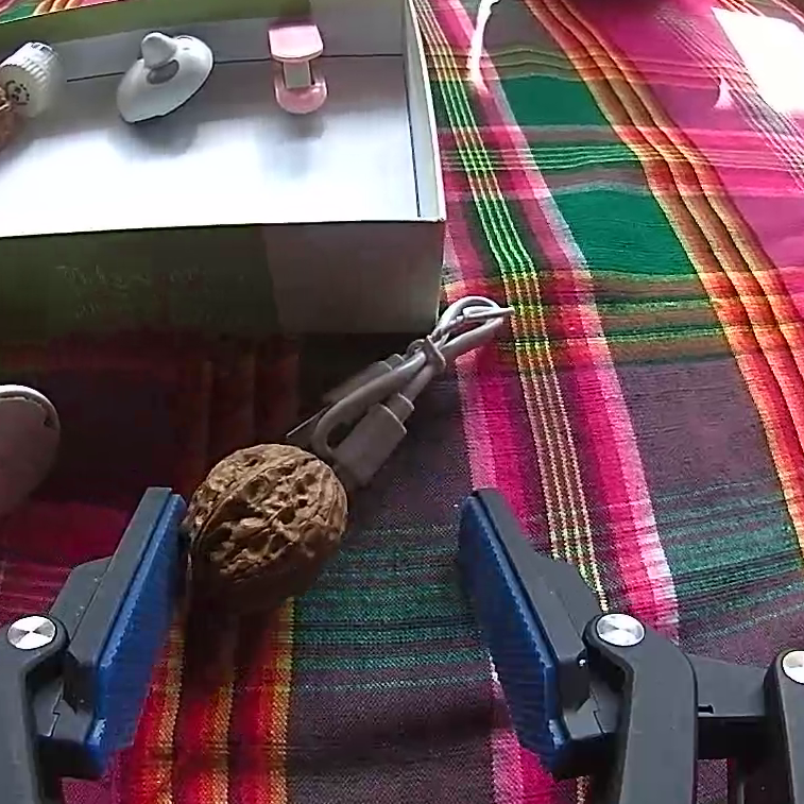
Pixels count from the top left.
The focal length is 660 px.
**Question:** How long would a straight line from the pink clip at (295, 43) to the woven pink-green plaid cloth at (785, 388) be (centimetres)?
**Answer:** 19 centimeters

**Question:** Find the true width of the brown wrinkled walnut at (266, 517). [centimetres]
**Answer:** 3 centimeters

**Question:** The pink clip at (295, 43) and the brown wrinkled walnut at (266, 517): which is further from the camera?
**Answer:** the pink clip

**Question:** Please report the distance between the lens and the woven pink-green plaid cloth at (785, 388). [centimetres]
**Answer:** 14 centimeters

